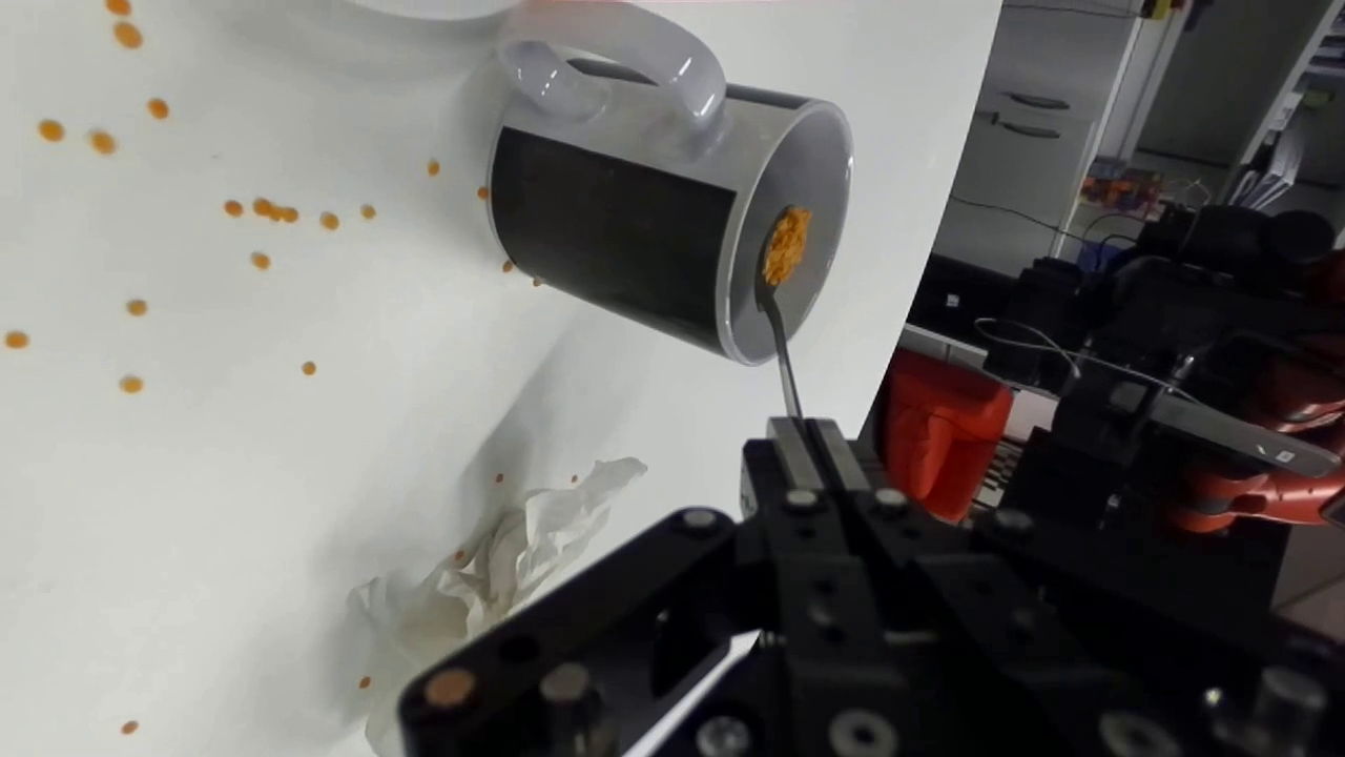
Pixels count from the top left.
[request] If you rotated this photo by 180 degrees, would the metal spoon near (768, 306) be the lower of the two, compared with the dark mug near (656, 159)?
[reply] no
[request] With y growing downward, would a filter keeping objects whose y is smaller than the y of the dark mug near (656, 159) keep the metal spoon near (768, 306)?
[reply] no
